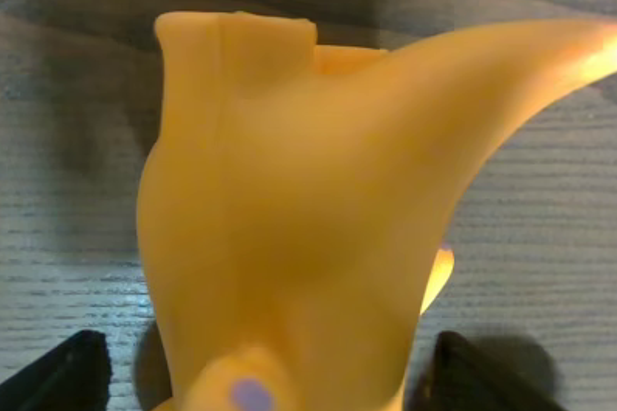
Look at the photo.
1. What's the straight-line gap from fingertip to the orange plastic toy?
4.5 cm
